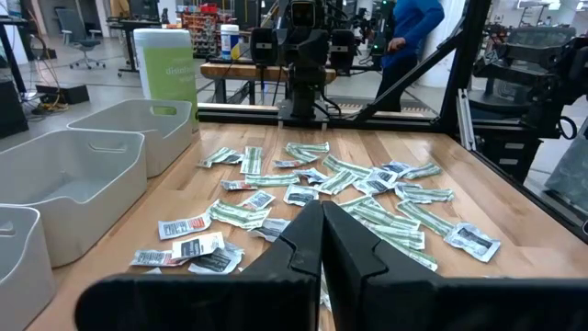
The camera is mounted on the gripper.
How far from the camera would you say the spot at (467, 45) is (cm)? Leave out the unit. 66
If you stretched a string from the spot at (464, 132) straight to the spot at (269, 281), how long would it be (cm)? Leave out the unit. 75
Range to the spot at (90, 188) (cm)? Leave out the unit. 44
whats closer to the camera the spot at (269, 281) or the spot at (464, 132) spot at (269, 281)
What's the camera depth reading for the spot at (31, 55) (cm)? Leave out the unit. 396
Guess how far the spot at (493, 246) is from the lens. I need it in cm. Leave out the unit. 36
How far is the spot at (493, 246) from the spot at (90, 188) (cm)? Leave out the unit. 55
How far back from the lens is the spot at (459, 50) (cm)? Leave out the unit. 66
